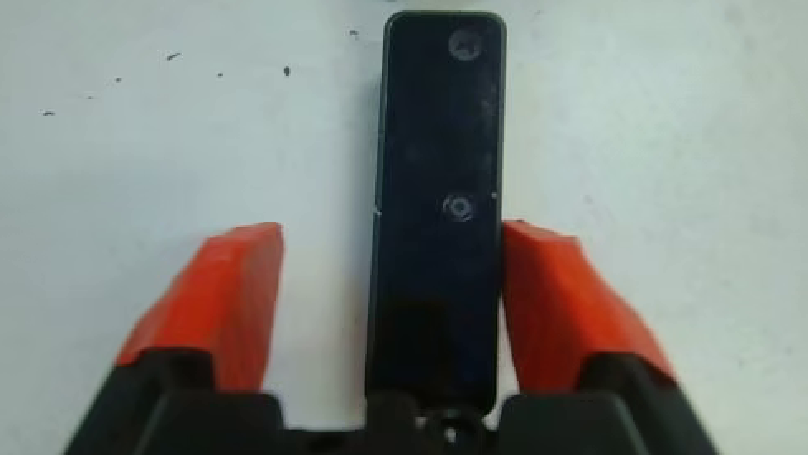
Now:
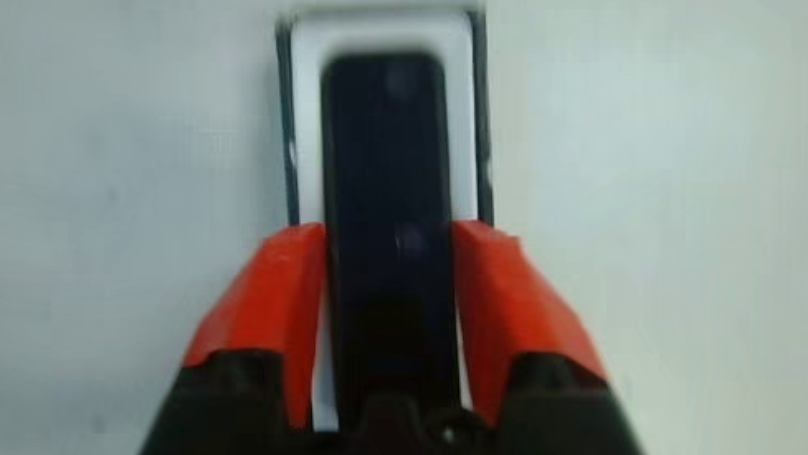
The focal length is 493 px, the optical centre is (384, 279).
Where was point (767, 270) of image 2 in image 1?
out of view
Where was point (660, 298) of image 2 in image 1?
out of view
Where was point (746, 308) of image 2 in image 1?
out of view
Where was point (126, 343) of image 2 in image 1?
out of view
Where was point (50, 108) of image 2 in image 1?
out of view
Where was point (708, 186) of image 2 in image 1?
out of view
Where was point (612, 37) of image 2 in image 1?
out of view
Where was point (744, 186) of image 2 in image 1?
out of view
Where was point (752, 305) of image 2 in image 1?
out of view
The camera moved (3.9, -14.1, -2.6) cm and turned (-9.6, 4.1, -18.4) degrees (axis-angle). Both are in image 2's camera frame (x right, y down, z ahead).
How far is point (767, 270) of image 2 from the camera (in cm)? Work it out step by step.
In image 1: out of view, so can't triangulate
Estimated depth ≈ 14.2 cm
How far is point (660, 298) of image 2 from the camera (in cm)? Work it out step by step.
In image 1: out of view, so can't triangulate
Estimated depth ≈ 14.2 cm
